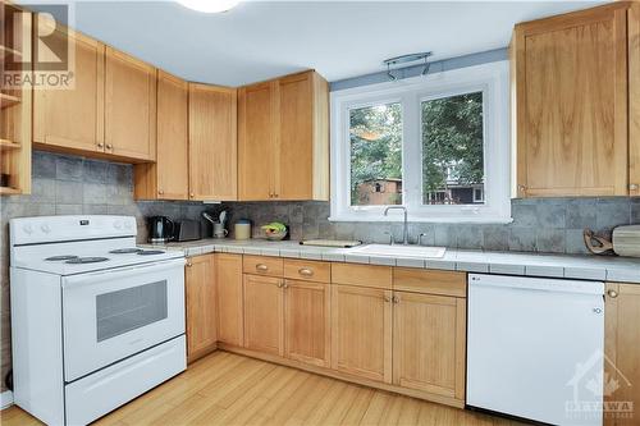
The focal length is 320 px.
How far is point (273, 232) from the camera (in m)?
2.838
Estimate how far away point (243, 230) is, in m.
3.025
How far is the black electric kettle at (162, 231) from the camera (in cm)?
264.5
